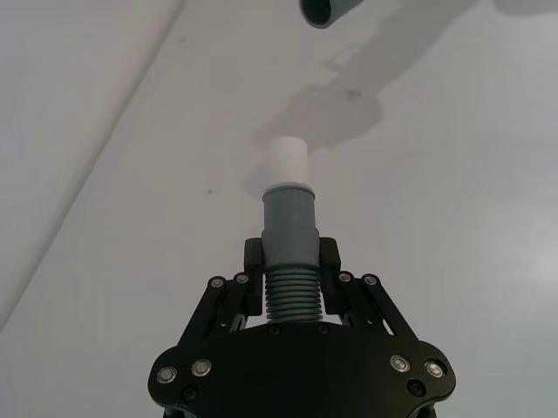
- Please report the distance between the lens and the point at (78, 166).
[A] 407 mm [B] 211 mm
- A
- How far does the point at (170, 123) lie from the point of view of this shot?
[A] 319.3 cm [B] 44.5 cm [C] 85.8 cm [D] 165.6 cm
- B
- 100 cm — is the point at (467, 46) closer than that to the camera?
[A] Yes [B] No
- A
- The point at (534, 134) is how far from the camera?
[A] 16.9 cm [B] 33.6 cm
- B
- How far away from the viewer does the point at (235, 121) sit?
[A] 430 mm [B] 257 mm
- A
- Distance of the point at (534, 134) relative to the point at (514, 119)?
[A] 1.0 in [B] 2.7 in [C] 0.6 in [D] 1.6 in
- A
